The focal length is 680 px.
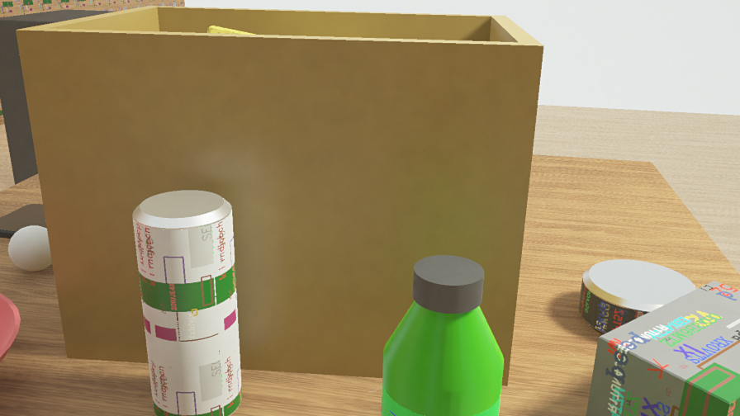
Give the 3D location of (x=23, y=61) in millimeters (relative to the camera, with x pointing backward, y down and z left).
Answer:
(-398, -86, 203)

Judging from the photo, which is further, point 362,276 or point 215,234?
point 362,276

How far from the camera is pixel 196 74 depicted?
39.3 cm

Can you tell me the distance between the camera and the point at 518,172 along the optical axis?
398mm

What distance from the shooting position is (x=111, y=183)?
0.42 meters

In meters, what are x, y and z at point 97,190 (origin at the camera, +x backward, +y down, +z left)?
(-0.423, -0.011, 0.169)

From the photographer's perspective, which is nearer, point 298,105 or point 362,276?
point 298,105

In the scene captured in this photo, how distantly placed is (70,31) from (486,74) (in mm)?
238

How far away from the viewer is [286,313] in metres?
0.44

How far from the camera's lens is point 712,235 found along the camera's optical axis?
2610 millimetres

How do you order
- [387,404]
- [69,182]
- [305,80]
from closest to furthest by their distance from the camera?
[387,404] → [305,80] → [69,182]

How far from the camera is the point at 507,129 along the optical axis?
0.39 meters

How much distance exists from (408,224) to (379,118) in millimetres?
68

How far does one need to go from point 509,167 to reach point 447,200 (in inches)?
1.64

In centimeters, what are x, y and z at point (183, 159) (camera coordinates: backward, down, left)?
(-41.2, -2.9, 11.3)

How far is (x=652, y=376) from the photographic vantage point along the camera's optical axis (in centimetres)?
36.5

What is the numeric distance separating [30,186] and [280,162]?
0.52m

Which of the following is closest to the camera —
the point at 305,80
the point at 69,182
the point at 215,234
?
the point at 215,234

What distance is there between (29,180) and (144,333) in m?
0.47

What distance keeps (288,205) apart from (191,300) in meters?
0.09

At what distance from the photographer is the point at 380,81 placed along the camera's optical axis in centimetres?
38.6

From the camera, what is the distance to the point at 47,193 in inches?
16.81
